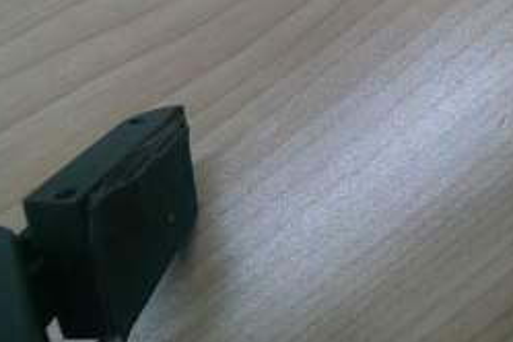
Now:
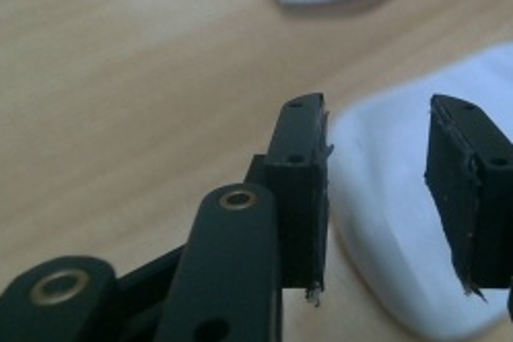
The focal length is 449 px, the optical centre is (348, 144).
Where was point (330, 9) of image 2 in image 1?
out of view
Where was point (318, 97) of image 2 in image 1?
on the gripper
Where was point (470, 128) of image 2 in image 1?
on the gripper
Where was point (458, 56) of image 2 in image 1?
out of view
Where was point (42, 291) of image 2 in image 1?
on the gripper
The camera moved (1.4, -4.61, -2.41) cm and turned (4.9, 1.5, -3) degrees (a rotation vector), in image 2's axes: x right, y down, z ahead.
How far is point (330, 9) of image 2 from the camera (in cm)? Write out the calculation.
Match in image 1: out of view, so can't triangulate
Depth ≈ 19.5 cm
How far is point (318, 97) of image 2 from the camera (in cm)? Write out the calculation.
Match in image 1: it moves with the camera, so can't triangulate
Depth ≈ 10.6 cm
